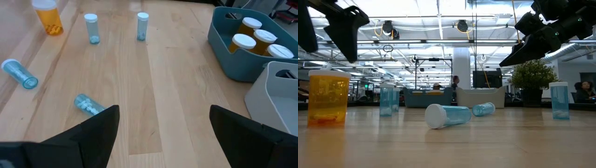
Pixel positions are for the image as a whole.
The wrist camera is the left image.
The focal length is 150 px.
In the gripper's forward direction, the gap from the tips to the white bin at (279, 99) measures 0.175 m.
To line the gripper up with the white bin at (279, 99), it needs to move 0.249 m to the right.
